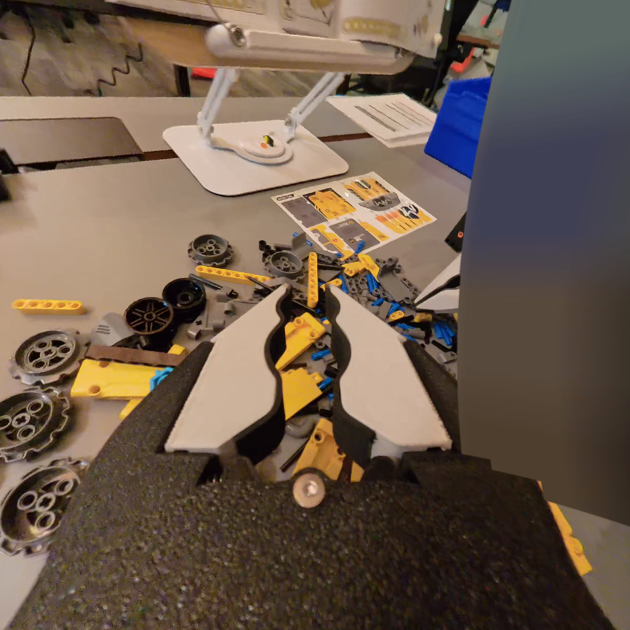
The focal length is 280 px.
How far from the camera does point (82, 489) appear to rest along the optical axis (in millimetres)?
55

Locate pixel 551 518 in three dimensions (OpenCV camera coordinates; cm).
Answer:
(4.5, 3.8, 5.3)

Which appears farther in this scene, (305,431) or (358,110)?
(358,110)

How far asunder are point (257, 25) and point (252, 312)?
0.25m

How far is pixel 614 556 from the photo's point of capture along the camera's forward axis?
7.25 inches

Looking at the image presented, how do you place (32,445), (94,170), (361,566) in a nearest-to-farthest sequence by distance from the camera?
(361,566) < (32,445) < (94,170)

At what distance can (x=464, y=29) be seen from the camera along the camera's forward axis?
7.281 feet

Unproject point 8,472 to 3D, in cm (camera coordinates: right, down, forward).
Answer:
(-16.1, 8.3, 14.2)

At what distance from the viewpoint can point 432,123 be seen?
624 mm

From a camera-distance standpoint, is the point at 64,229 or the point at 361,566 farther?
the point at 64,229

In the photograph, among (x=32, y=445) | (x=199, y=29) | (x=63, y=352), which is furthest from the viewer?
(x=199, y=29)

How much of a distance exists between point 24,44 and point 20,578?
11.384 feet

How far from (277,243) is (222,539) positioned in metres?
0.27

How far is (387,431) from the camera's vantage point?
0.07 meters

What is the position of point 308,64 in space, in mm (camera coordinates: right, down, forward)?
(-6, -231, 253)

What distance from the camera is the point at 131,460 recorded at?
6.0 cm

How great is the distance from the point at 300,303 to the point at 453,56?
9.539 feet

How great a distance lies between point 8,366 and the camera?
170 millimetres

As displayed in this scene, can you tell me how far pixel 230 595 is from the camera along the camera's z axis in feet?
0.13

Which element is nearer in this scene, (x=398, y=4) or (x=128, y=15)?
(x=128, y=15)

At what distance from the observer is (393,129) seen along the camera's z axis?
556mm

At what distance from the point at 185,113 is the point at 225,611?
0.54 m

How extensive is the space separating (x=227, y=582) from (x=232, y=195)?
340mm
